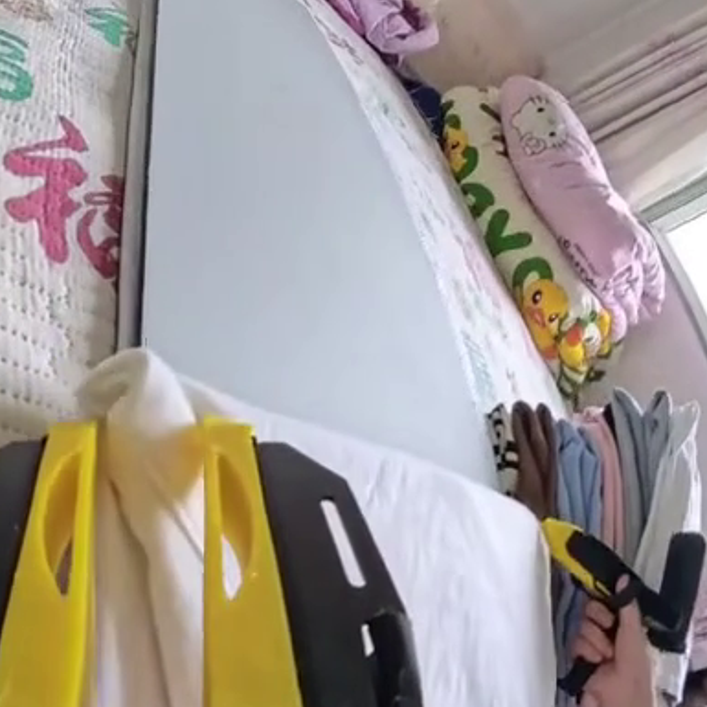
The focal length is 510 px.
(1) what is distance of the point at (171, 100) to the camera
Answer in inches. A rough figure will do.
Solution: 13
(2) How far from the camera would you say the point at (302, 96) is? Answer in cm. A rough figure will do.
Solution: 63
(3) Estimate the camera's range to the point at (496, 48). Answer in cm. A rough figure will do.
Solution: 218
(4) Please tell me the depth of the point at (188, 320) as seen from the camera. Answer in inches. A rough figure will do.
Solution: 9
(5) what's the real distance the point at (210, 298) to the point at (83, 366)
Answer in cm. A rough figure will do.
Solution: 9
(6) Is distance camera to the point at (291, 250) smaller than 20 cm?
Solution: no
